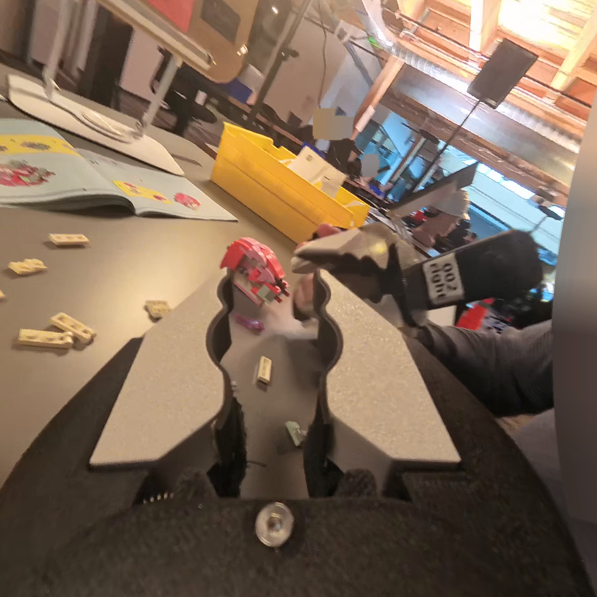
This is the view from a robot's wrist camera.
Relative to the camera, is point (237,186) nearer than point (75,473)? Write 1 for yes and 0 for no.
0
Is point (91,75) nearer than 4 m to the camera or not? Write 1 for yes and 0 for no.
1
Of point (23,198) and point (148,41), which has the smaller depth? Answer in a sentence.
Point (23,198) is in front.
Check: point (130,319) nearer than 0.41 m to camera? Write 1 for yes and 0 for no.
1
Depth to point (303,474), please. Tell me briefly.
Maybe 0.189 m.
